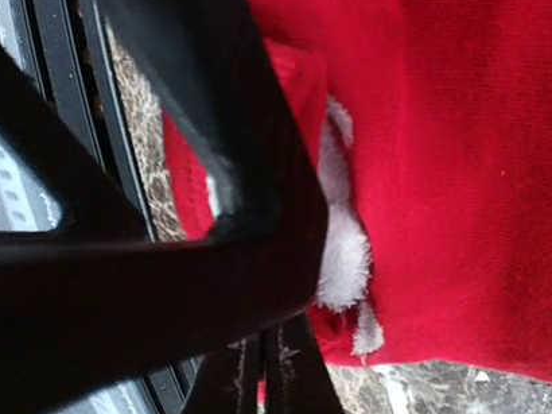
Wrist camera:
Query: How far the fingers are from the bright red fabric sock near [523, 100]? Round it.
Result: Roughly 0.06 meters.
